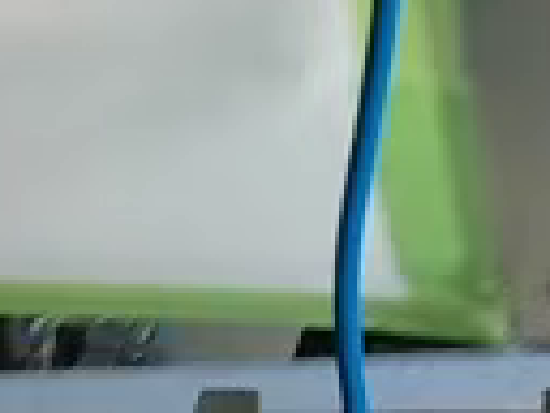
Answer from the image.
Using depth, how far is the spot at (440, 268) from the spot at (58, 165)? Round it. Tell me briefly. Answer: Straight line: 7 inches.
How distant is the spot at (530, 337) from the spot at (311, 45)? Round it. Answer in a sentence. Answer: It's about 7 inches.
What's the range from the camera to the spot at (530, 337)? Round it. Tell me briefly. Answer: Somewhere near 22 inches.
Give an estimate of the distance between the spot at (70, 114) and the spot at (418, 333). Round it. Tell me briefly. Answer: Approximately 7 inches.
